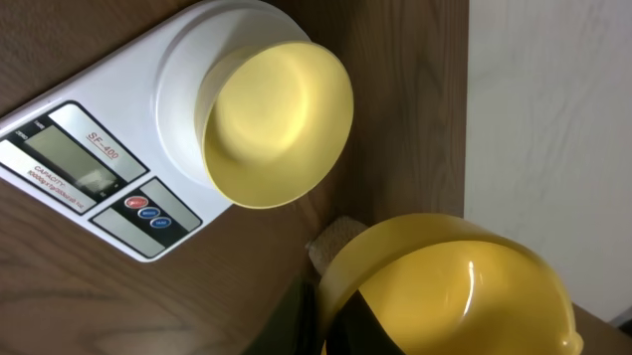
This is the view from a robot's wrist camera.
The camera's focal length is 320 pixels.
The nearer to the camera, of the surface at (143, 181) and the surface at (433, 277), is the surface at (433, 277).
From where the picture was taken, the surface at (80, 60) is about 197 millimeters away.
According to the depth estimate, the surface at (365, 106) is 382 millimeters from the camera.
